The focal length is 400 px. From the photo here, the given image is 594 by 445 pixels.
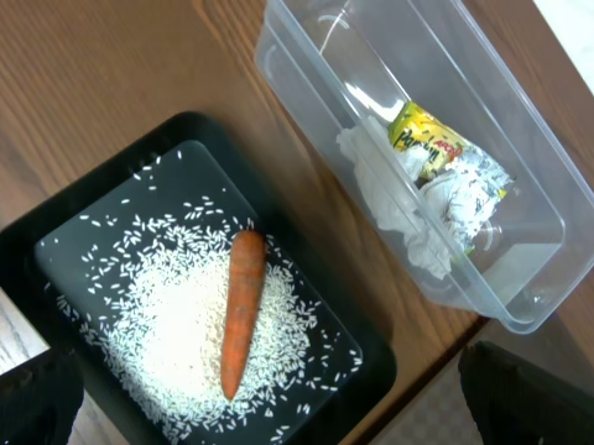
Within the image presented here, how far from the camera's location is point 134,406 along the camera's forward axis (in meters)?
0.29

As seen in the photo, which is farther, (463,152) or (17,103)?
(463,152)

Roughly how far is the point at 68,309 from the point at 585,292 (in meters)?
0.51

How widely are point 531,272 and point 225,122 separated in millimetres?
289

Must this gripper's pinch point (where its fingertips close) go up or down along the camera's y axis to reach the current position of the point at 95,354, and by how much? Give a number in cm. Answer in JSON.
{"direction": "down", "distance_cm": 6.5}

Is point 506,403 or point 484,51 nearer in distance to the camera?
point 506,403

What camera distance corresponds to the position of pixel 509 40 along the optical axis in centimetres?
46.0

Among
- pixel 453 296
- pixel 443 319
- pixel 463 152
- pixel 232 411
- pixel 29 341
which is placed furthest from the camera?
pixel 443 319

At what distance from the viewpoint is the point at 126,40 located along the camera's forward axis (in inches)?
12.86

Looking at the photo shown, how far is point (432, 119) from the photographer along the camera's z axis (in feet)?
1.19

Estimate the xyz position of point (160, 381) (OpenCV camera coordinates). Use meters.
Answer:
(-0.106, 0.123, 0.303)

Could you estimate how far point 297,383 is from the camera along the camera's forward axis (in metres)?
0.34

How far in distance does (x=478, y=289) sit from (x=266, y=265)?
161mm

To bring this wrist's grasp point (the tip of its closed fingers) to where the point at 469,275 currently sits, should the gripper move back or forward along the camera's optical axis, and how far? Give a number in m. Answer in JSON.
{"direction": "forward", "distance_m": 0.197}

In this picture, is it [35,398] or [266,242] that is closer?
[35,398]

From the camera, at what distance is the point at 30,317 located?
26.5 cm

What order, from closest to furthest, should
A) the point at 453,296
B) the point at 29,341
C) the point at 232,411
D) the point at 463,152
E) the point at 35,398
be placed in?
1. the point at 35,398
2. the point at 29,341
3. the point at 232,411
4. the point at 453,296
5. the point at 463,152

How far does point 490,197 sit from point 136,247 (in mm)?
308

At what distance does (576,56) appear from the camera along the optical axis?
0.48m

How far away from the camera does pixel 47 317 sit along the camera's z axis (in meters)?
0.28

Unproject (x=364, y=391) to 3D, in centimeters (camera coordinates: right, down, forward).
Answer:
(5.6, 14.2, 34.1)

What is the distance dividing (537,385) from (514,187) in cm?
34.1

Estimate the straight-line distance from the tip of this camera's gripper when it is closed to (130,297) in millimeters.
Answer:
242

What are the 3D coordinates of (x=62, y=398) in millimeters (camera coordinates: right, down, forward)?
(-52, 39, 85)

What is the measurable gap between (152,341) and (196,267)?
0.216 feet

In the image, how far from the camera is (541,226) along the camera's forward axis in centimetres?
37.4

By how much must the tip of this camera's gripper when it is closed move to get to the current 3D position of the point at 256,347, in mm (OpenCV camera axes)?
(-26, 69, 232)
